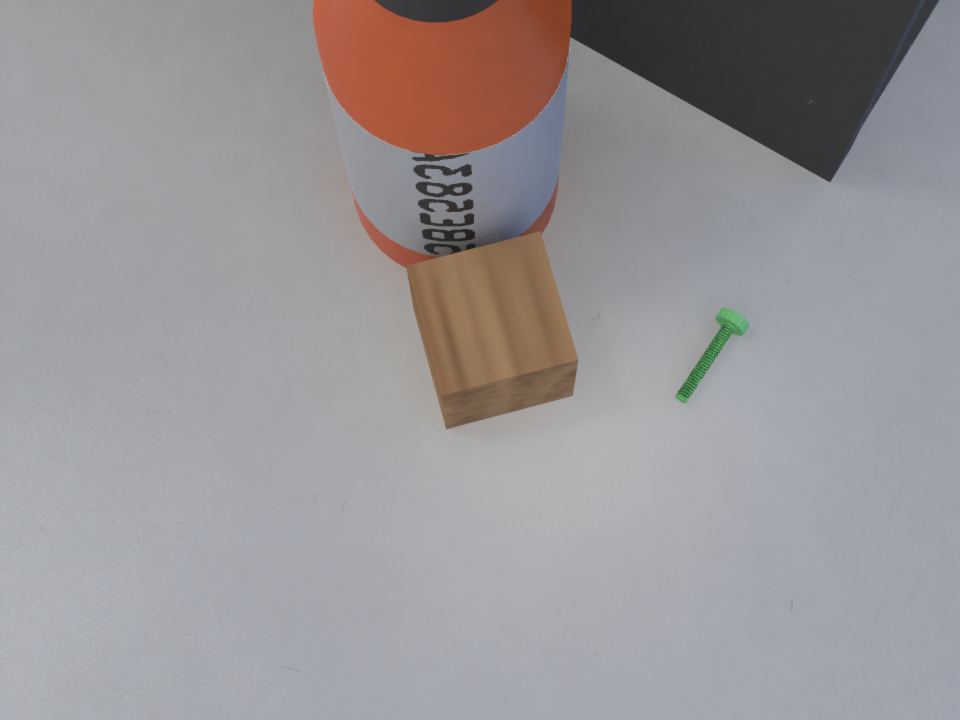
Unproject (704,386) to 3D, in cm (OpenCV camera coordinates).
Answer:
(4.9, 0.6, 36.7)

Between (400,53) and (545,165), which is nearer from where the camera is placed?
(400,53)

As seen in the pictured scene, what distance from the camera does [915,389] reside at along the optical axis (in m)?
0.366

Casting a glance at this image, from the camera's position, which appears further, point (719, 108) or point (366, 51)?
point (719, 108)

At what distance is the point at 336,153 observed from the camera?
1.258 ft

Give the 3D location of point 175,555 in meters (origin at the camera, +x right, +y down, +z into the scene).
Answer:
(-0.065, 0.042, 0.358)

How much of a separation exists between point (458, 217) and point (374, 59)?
0.185ft

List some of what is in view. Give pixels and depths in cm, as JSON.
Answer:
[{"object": "bolt", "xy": [727, 328], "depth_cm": 36.5}]

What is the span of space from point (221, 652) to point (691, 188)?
146 mm

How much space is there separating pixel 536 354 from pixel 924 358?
0.299ft

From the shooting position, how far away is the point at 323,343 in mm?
371

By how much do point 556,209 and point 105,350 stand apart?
106mm

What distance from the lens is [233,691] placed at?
0.350 metres

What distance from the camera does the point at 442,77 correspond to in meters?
0.286

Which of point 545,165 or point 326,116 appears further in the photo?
point 326,116

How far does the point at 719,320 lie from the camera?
0.368 m

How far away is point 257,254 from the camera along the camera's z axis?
1.236 feet

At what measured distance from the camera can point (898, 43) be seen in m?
0.313
